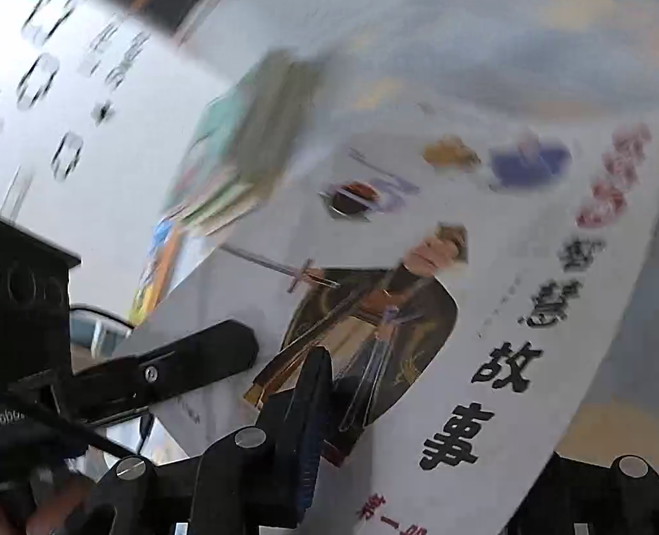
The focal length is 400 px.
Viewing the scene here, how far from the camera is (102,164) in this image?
4.837ft

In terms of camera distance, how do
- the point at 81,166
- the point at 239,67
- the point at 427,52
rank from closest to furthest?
1. the point at 427,52
2. the point at 239,67
3. the point at 81,166

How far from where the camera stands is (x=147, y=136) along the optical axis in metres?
1.584

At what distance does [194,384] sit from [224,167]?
29.8cm

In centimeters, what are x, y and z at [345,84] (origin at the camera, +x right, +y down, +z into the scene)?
(1.3, -19.1, 39.1)

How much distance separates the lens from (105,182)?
1482 mm

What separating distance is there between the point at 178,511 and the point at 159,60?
78.23 inches

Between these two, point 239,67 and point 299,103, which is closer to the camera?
point 299,103

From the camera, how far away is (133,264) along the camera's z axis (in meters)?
1.549

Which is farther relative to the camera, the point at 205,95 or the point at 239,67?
the point at 205,95

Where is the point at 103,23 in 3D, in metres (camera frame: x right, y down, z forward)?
(-1.103, -1.118, 1.414)

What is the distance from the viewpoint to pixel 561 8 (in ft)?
0.659

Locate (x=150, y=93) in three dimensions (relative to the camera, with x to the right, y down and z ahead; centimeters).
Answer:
(-83.3, -77.6, 158.1)

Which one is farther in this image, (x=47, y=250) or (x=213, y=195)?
(x=213, y=195)

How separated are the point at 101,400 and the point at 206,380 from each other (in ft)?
0.187

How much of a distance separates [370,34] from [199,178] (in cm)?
25.2

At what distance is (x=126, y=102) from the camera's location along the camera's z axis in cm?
152.3

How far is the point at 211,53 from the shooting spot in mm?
629

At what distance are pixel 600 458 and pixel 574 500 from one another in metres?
0.088

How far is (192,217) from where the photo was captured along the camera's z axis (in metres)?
0.486

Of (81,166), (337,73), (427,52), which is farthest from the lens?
(81,166)

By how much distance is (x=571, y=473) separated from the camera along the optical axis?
0.208 ft
